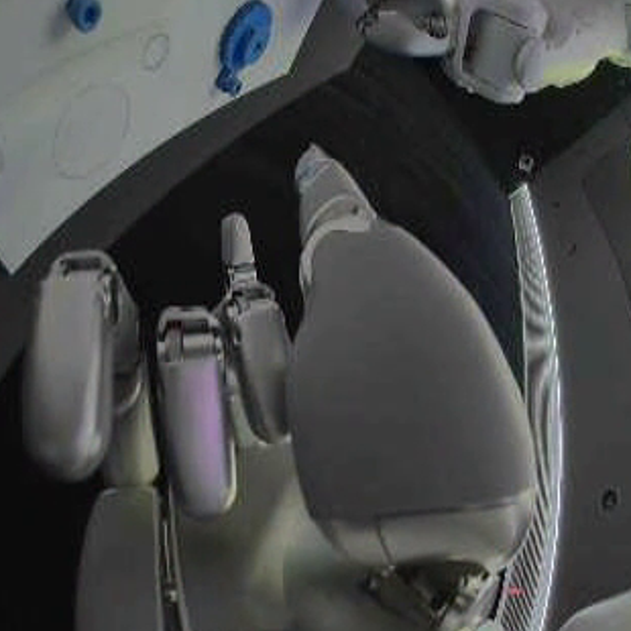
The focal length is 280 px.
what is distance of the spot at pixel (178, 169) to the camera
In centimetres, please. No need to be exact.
29 cm
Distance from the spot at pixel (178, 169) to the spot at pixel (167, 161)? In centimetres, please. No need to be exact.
3 cm
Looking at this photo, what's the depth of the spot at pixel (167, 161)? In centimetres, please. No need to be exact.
26 cm
